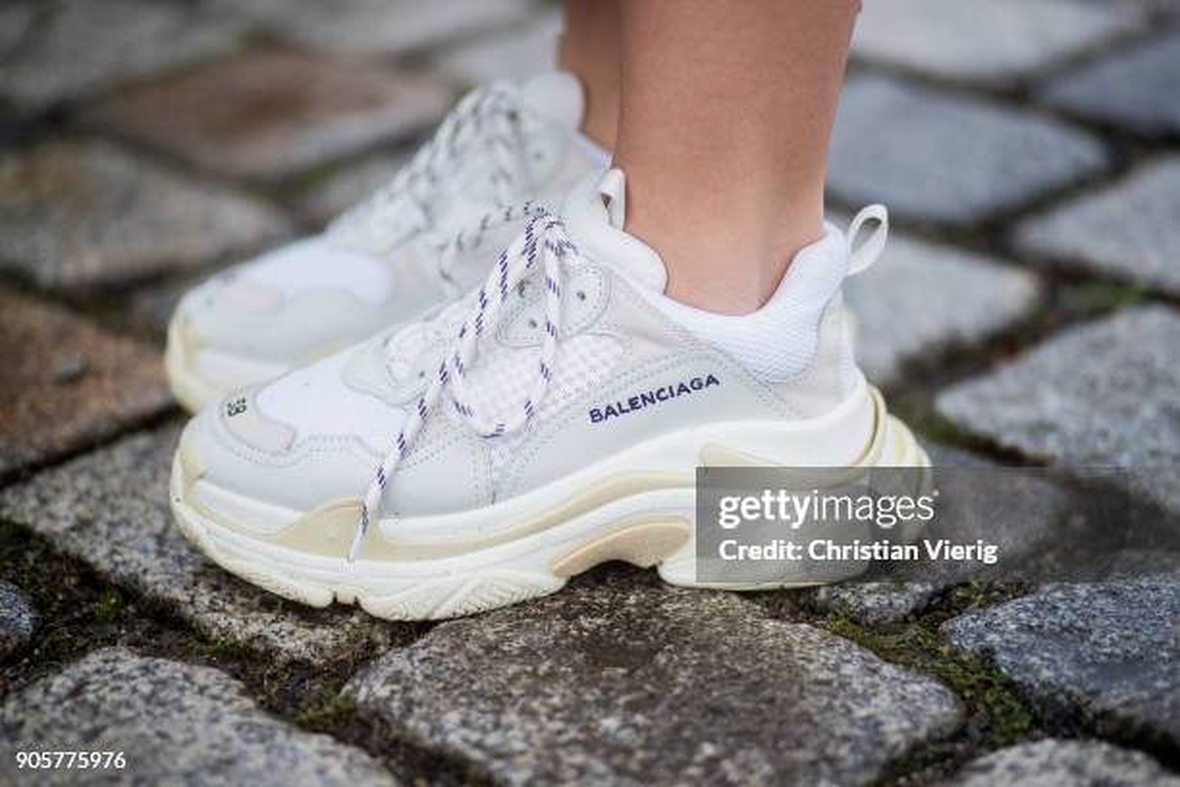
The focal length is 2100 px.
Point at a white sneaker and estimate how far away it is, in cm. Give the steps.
Location: (531, 431)
Edge pixels: (184, 523), (849, 344)
Size in pixels = √((849 − 184)² + (523 − 344)²) = 689 px
True size ≈ 25.2 cm
Depth = focal length × true size / size in pixels = 2100 × 25.2 / 689 = 76.8 cm
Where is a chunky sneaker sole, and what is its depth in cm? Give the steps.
Location: (529, 525)
Edge pixels: (205, 554), (928, 461)
Size in pixels = √((928 − 205)² + (554 − 461)²) = 729 px
True size ≈ 26.7 cm
Depth = focal length × true size / size in pixels = 2100 × 26.7 / 729 = 76.9 cm
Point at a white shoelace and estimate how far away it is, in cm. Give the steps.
Location: (465, 352)
Edge pixels: (349, 560), (562, 224)
Size in pixels = √((562 − 349)² + (560 − 224)²) = 398 px
True size ≈ 14.4 cm
Depth = focal length × true size / size in pixels = 2100 × 14.4 / 398 = 76.0 cm
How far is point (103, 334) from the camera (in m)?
0.992
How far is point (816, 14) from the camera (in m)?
0.728
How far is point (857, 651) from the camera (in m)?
0.747
